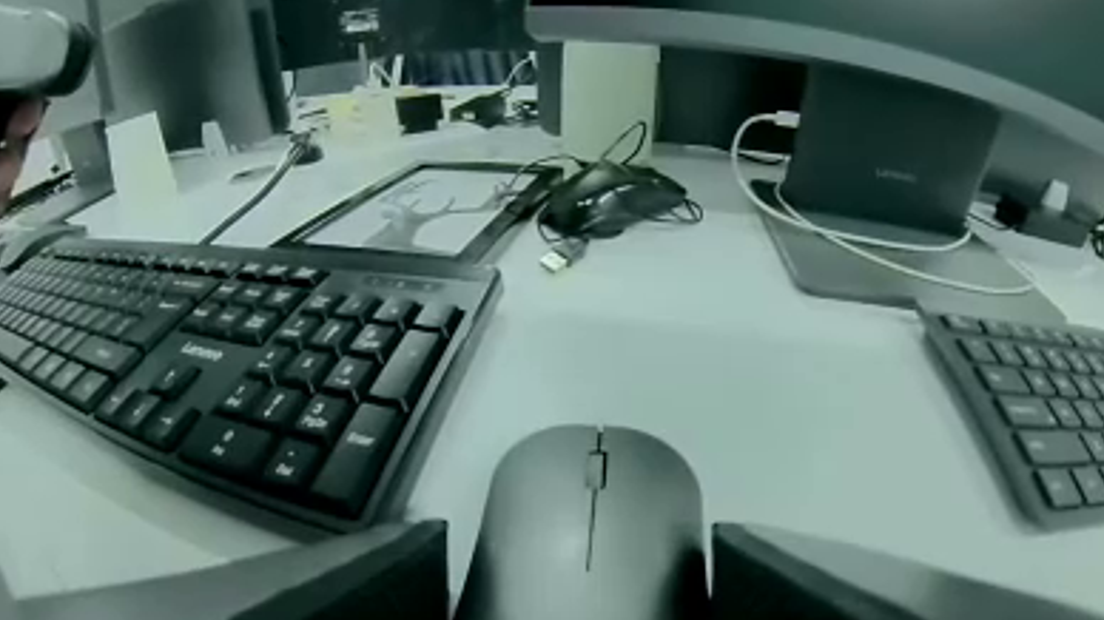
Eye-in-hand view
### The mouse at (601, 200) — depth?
0.285 meters.

